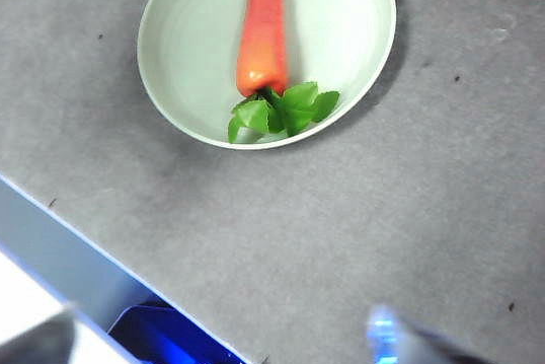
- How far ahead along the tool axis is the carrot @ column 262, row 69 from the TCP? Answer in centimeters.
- 23.5cm.
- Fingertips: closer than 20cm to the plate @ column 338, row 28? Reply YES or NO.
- NO.
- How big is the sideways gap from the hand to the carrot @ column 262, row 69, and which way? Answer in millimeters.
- Right 25mm.
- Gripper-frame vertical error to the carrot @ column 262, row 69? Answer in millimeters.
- Up 62mm.
